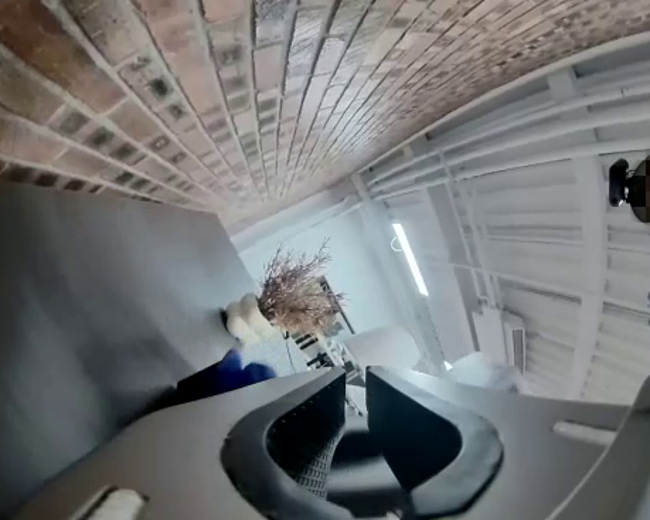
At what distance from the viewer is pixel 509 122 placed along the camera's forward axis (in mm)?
946

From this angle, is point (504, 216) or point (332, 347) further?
point (332, 347)

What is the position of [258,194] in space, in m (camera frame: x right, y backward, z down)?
(-0.459, -1.411, -0.440)

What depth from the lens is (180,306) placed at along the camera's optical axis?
31.2 cm

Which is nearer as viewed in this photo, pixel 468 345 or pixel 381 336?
pixel 381 336

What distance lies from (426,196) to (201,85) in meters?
2.424

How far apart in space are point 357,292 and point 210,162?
347.5 cm

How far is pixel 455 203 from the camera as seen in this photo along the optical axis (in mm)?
1975

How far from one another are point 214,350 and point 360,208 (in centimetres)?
333.6

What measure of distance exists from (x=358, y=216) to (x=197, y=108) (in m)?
3.523

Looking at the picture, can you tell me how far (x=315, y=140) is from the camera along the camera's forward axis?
839 mm

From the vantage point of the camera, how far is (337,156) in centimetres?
134.8

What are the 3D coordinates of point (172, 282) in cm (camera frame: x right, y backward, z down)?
(-25.3, -32.1, 3.8)

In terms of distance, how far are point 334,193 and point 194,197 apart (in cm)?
303.0

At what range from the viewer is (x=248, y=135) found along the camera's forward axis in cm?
53.2

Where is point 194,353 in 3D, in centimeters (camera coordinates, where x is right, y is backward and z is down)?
(-19.3, -28.2, 13.6)

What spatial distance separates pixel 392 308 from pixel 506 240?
250.6cm

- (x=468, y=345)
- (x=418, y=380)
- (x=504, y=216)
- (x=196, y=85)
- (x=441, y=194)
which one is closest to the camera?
(x=418, y=380)

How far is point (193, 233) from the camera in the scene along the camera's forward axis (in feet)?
1.705

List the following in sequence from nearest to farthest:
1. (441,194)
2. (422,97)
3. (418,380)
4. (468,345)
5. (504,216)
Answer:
(418,380)
(422,97)
(504,216)
(441,194)
(468,345)

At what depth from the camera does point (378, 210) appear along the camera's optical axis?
3.376 meters

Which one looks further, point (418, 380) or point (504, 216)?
point (504, 216)

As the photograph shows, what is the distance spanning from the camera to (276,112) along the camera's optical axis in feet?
1.563
